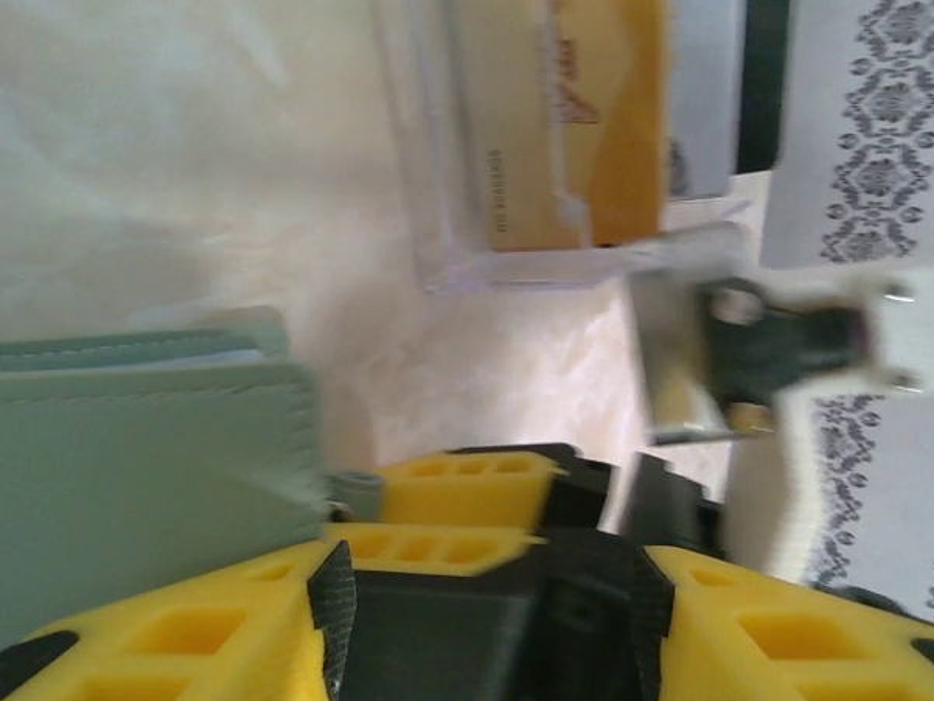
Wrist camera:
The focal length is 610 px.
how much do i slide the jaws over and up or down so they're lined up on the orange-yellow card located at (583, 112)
2.5 centimetres to the right and 5.7 centimetres up.
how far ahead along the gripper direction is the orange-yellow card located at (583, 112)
Around 11.1 centimetres.
